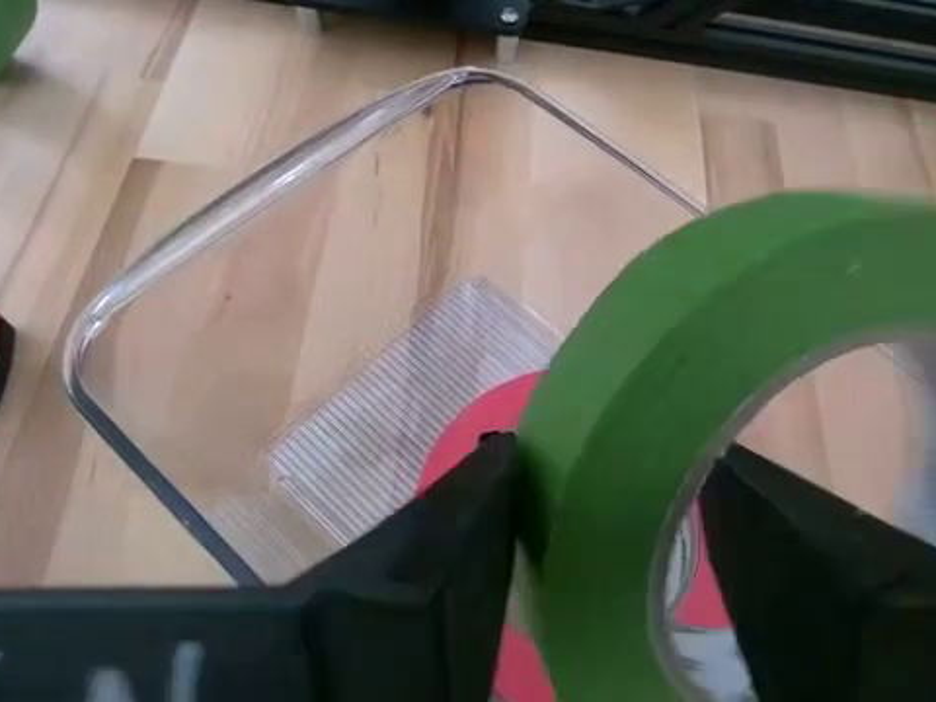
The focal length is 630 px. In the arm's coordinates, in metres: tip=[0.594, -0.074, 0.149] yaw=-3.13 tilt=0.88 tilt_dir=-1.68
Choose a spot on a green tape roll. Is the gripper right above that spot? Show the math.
Green tape roll: pixel (808, 273)
Where the gripper would land: (613, 467)
Gap right in the picture ≈ 0.018 m
Gap up in the picture ≈ 0.015 m
Picture right, in the arm's axes = (cos(yaw), sin(yaw)) = (cos(-3.13), sin(-3.13)) = (-1.000, -0.012)
Picture up, in the arm's axes = (-sin(yaw), cos(yaw)) = (0.012, -1.000)
Move = gap right × picture right + gap up × picture up = 0.018 × (-1.000, -0.012) + 0.015 × (0.012, -1.000) = (-0.018, -0.015) m
Target = tip + move = (0.594, -0.074) + (-0.018, -0.015) = (0.576, -0.089) m
Distance to move = √((-0.018)² + (-0.015)²) = 0.023 m
Lined up (within 0.02 m)? 0.023 ≥ 0.02, so no
